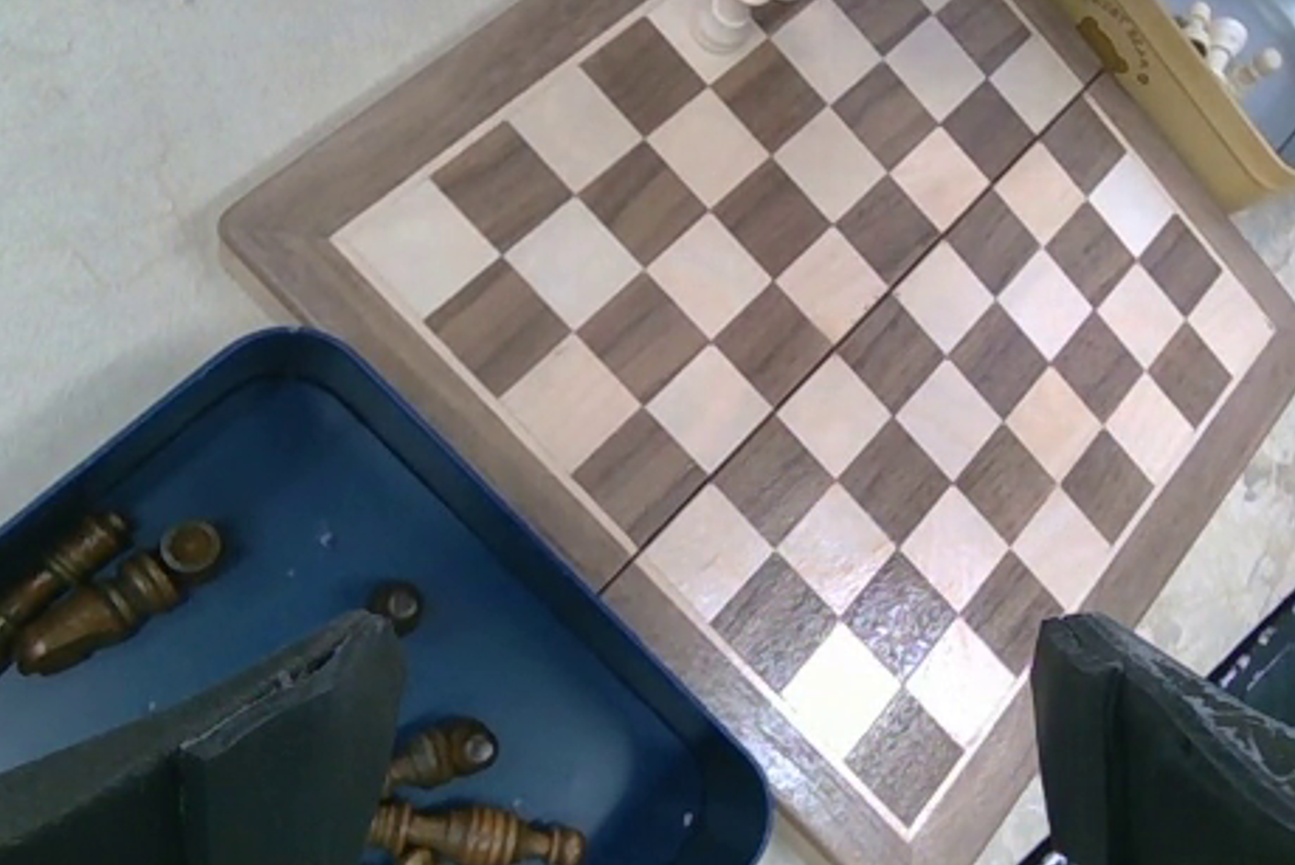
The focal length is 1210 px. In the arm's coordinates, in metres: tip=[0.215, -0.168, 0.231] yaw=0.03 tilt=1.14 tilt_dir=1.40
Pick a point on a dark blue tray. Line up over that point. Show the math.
Dark blue tray: at (282, 452)
Where the gripper would land: (457, 711)
Error right in the image ≈ -0.052 m
Error up in the image ≈ 0.069 m
Image right, in the arm's axes = (cos(yaw), sin(yaw)) = (cos(0.03), sin(0.03)) = (1.000, 0.030)
Image up, in the arm's axes = (-sin(yaw), cos(yaw)) = (-0.030, 1.000)
Move = error right × image right + error up × image up = -0.052 × (1.000, 0.030) + 0.069 × (-0.030, 1.000) = (-0.054, 0.067) m
New position = tip + move = (0.215, -0.168) + (-0.054, 0.067) = (0.161, -0.101) m
Distance to move = √((-0.054)² + 0.067²) = 0.086 m
Lined up already (within 0.02 m)? 0.086 ≥ 0.02, so no
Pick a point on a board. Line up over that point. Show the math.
Board: at (815, 297)
Where the gripper would land: (457, 711)
Error right in the image ≈ 0.099 m
Error up in the image ≈ 0.131 m
Image right, in the arm's axes = (cos(yaw), sin(yaw)) = (cos(0.03), sin(0.03)) = (1.000, 0.030)
Image up, in the arm's axes = (-sin(yaw), cos(yaw)) = (-0.030, 1.000)
Move = error right × image right + error up × image up = 0.099 × (1.000, 0.030) + 0.131 × (-0.030, 1.000) = (0.095, 0.134) m
New position = tip + move = (0.215, -0.168) + (0.095, 0.134) = (0.310, -0.034) m
Distance to move = √(0.095² + 0.134²) = 0.164 m
Lined up already (within 0.02 m)? 0.164 ≥ 0.02, so no
